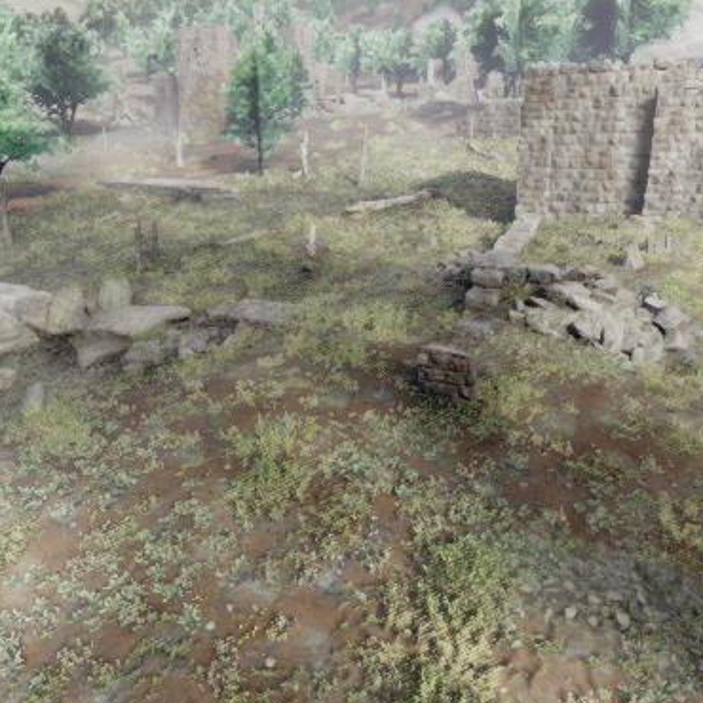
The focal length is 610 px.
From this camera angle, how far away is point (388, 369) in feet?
50.1

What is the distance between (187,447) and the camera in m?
12.8

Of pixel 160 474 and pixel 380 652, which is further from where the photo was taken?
pixel 160 474

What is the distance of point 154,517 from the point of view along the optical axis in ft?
37.0

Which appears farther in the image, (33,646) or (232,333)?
(232,333)

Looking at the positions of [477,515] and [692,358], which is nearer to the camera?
[477,515]

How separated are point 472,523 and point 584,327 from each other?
22.3ft

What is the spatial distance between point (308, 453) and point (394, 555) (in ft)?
10.0

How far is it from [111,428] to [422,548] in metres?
7.02

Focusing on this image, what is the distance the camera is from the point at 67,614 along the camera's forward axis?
956 centimetres

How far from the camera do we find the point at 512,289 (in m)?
18.4

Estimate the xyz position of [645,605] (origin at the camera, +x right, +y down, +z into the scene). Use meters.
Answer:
(4.46, 3.80, 9.91)

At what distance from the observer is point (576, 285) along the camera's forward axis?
16905mm

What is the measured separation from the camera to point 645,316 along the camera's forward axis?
52.8 ft

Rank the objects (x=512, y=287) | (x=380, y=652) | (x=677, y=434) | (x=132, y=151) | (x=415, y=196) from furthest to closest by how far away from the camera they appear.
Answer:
(x=132, y=151) → (x=415, y=196) → (x=512, y=287) → (x=677, y=434) → (x=380, y=652)

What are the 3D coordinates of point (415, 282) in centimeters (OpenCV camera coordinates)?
(212, -241, 2038)

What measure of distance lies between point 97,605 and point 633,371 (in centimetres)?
1249

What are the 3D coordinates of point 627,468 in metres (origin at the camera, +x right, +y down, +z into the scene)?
(5.37, 2.20, 12.35)

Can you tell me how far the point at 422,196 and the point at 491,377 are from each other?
62.1 ft

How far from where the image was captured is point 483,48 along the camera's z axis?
2020 inches

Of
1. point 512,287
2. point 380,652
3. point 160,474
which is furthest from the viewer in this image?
point 512,287

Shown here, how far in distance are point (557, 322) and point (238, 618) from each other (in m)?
10.9

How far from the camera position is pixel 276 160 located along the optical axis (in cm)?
4985
